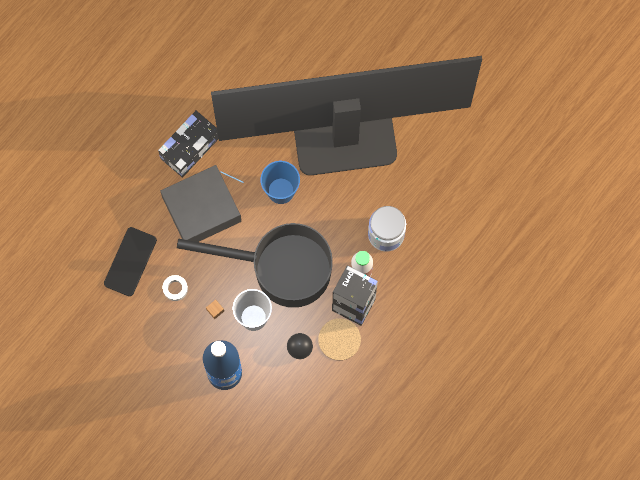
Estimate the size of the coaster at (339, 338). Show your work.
Actual span ≈ 9.2 cm
Endpoints: (325, 354), (354, 324)
Span in the image = sqrt((354 - 325)^2 + (354 - 324)^2) = 42 px
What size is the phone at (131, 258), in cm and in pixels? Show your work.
Actual span ≈ 14.1 cm
Endpoints: (117, 291), (143, 232)
Span in the image = sqrt((143 - 117)^2 + (291 - 232)^2) = 64 px
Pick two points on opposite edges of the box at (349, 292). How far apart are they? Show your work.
Actual span ≈ 8.6 cm
Endpoints: (336, 286), (371, 304)
Span in the image = sqrt((371 - 336)^2 + (304 - 286)^2) = 39 px
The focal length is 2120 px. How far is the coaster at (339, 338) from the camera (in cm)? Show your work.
Distance = focal length * actual span / span in the image = 2120 * 9.2 / 42 = 464.4 cm
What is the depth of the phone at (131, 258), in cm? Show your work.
Distance = focal length * actual span / span in the image = 2120 * 14.1 / 64 = 467.1 cm
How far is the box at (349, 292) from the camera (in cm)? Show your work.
Distance = focal length * actual span / span in the image = 2120 * 8.6 / 39 = 467.5 cm
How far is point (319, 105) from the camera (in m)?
4.469
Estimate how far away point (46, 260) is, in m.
4.661
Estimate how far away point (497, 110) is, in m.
4.739
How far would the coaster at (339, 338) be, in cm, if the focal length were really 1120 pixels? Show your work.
Distance = focal length * actual span / span in the image = 1120 * 9.2 / 42 = 245.3 cm
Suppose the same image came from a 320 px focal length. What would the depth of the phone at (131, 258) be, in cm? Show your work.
Distance = focal length * actual span / span in the image = 320 * 14.1 / 64 = 70.5 cm
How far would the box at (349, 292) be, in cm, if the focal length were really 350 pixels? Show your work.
Distance = focal length * actual span / span in the image = 350 * 8.6 / 39 = 77.2 cm
